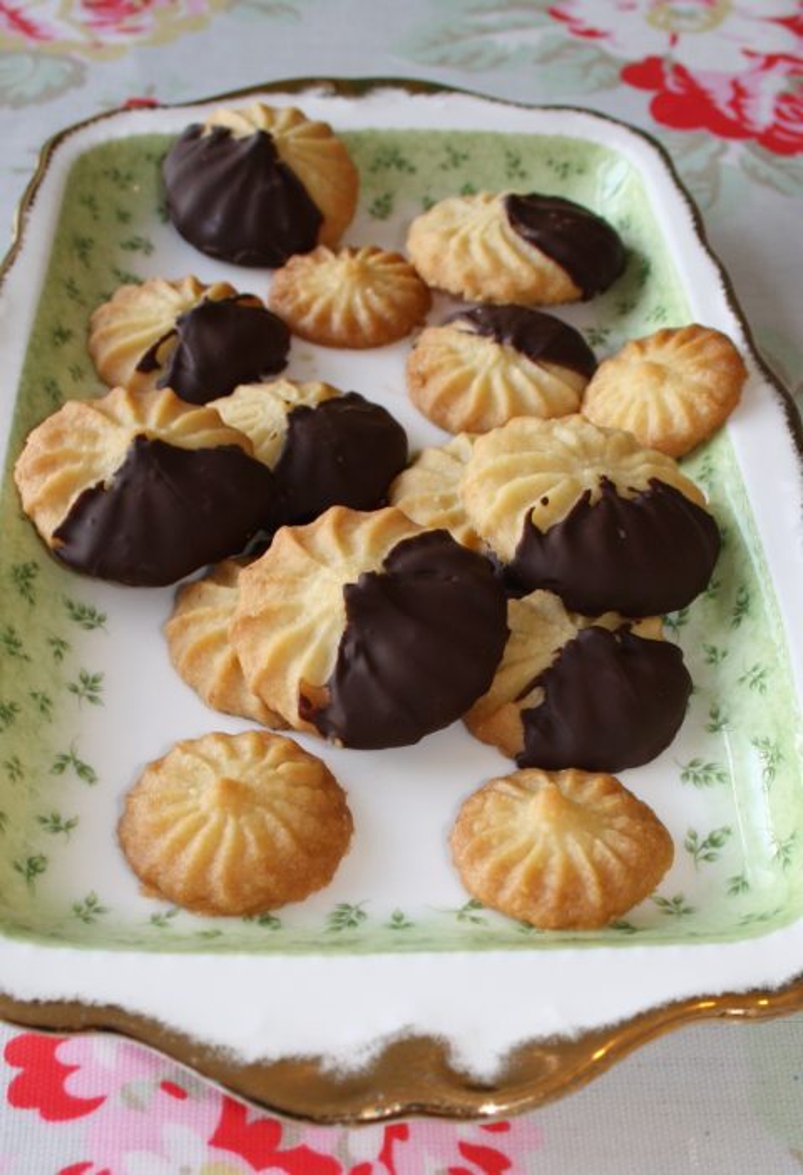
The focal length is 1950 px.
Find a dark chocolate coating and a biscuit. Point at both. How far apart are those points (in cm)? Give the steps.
Dark chocolate coating: at (166, 514), depth ~ 40.3 cm
Biscuit: at (368, 628), depth ~ 37.7 cm
Offset in the image plane ~ 4.8 cm
Depth offset = 40.3 - 37.7 = 2.6 cm
Distance = sqrt(offset in the image plane**2 + depth offset**2) = sqrt(4.8**2 + 2.6**2) = 5.5 cm
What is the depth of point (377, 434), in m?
0.428
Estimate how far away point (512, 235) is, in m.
0.473
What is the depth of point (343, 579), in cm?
38.5
